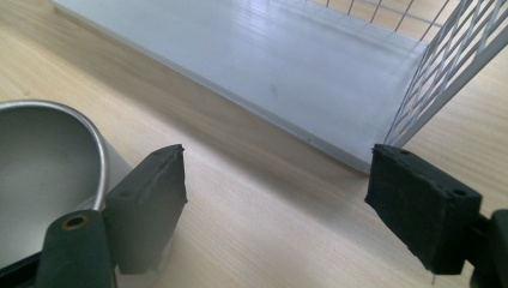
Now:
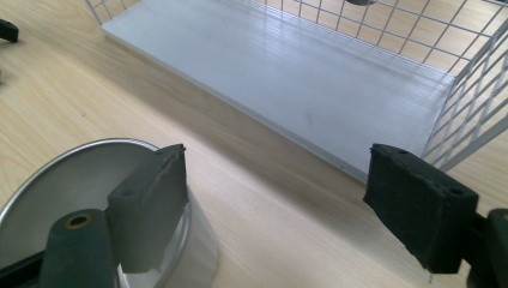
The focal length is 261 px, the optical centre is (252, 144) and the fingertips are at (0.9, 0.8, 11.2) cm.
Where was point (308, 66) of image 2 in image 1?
[276, 37]
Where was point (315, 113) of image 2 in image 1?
[282, 85]
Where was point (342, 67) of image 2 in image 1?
[311, 37]
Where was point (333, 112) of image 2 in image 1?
[301, 83]
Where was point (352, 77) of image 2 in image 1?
[322, 46]
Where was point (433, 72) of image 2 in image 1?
[405, 41]
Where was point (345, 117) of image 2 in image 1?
[314, 88]
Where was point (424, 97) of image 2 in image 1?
[396, 66]
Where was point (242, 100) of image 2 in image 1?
[204, 72]
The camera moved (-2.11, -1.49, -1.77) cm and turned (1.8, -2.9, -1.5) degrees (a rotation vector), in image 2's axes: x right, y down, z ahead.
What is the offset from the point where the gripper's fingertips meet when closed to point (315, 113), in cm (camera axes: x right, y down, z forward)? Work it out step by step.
Match in image 1: (282, 85)
Lens distortion: small
Without the rotation = (282, 85) rotated by (-1.8, 2.9, 1.5) degrees = (297, 94)
Shift in y = 94 - 113 = -19 px
Pixels from centre = 94 - 144 = -50 px
Depth = (focal length × move down - pixels from centre × move ahead) / shift = (261 × (-1.49) - (-50) × (-1.77)) / (-19) = (-388.89 - 88.5) / (-19) = -477.39 / (-19) = 25.1 cm
Right of the camera = (x - centre x) × depth / focal length = (315 - 252) × 25.1 / 261 = 6.1 cm
Down from the camera = (y - centre y) × depth / focal length = (113 - 144) × 25.1 / 261 = -3.0 cm
Offset = (right, down, depth) - fingertips = (6.1, -3.0, 25.1) - (0.9, 0.8, 11.2) = (5.2, -3.8, 13.9) cm
Would closing now pinch that exact spot? no
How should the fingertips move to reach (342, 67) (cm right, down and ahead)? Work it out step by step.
Match in image 1: (311, 37)
Lens distortion: small
Without the rotation = (311, 37) rotated by (-1.8, 2.9, 1.5) degrees = (327, 47)
Shift in y = 47 - 67 = -20 px
Pixels from centre = 47 - 144 = -97 px
Depth = (focal length × move down - pixels from centre × move ahead) / shift = (261 × (-1.49) - (-97) × (-1.77)) / (-20) = (-388.89 - 171.69) / (-20) = -560.58 / (-20) = 28.0 cm
Right of the camera = (x - centre x) × depth / focal length = (342 - 252) × 28.0 / 261 = 9.7 cm
Down from the camera = (y - centre y) × depth / focal length = (67 - 144) × 28.0 / 261 = -8.3 cm
Offset = (right, down, depth) - fingertips = (9.7, -8.3, 28.0) - (0.9, 0.8, 11.2) = (8.8, -9.1, 16.8) cm
Would closing now pinch that exact spot? no
